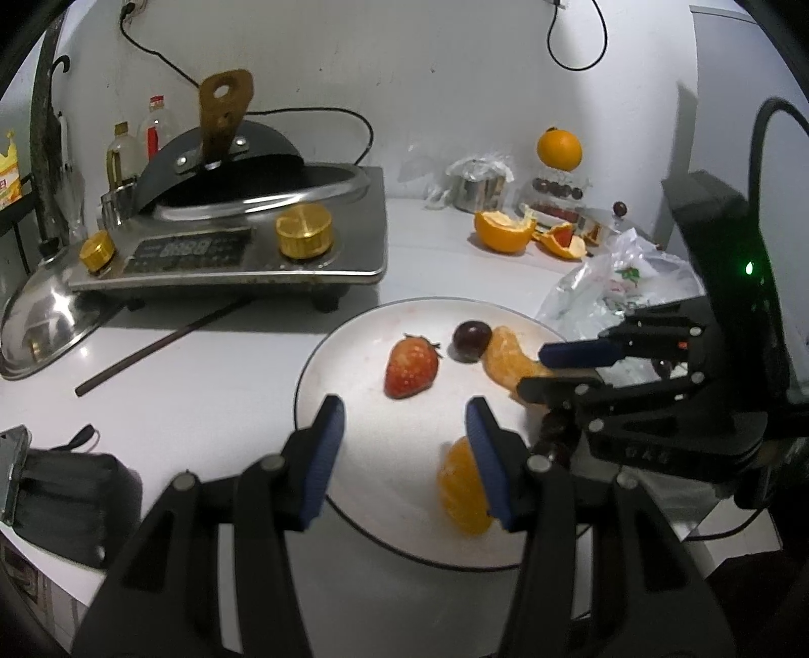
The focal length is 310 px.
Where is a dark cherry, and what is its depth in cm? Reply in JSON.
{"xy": [473, 336], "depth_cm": 20.4}
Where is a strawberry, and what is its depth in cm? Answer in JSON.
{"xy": [411, 371], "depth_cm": 17.5}
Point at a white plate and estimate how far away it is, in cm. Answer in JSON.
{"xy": [383, 487], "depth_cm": 13.6}
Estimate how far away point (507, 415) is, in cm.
17.7
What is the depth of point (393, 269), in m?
0.343
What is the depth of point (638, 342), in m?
0.148
